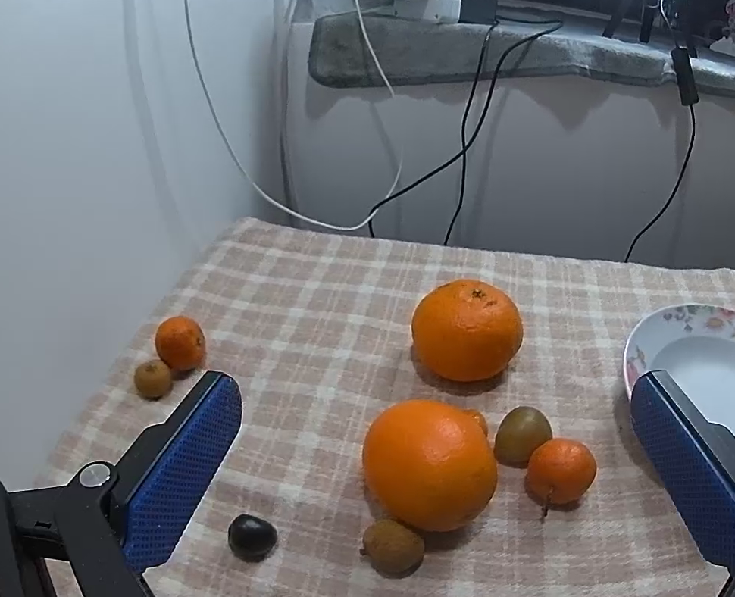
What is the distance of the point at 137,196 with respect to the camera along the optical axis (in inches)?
13.19

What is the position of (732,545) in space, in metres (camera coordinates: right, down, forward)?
(0.057, 0.045, 0.052)

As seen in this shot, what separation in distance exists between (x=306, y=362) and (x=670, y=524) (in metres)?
0.263

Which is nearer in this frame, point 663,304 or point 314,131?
point 663,304

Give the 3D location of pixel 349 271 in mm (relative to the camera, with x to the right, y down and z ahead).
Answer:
(-16, -24, 417)

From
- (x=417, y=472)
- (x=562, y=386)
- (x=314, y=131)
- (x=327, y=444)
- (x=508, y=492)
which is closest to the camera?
(x=417, y=472)

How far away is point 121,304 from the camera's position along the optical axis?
1.096 ft

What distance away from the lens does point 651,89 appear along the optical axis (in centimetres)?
43.1

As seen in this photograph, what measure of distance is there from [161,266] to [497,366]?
28.8cm

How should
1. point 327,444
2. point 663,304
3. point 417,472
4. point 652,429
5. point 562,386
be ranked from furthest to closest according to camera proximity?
point 663,304
point 562,386
point 327,444
point 417,472
point 652,429

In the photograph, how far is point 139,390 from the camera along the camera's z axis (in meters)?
0.297

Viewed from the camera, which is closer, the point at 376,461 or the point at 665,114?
the point at 376,461

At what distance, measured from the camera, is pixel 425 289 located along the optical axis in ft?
1.290

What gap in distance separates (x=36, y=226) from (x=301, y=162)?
16.27 inches

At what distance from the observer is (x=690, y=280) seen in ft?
1.271

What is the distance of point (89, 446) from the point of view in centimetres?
26.4

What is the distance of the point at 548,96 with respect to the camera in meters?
0.475

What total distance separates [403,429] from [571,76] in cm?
44.6

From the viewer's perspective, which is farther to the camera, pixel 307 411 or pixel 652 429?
pixel 307 411

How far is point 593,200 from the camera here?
53.9 cm

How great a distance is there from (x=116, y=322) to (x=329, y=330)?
17.1 centimetres

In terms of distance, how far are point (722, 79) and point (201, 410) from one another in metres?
0.608

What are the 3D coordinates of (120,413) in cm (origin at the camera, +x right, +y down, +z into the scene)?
(-17.4, 8.4, 28.9)
